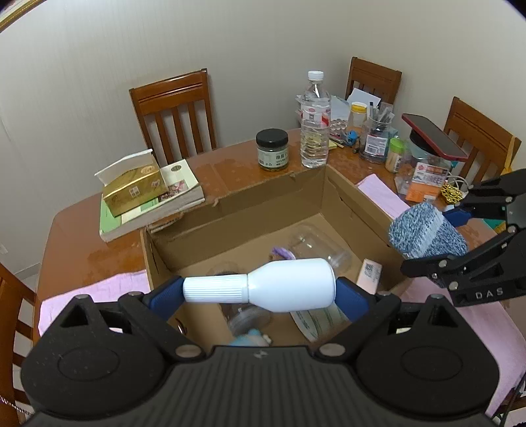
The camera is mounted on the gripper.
When adding a border on one side to centre the pink cloth at 108,289, which side is left without a border, left or right? right
Suppose the image is mirrored so that its left and right trade places. Is the pink cloth at 108,289 then on the left or right side? right
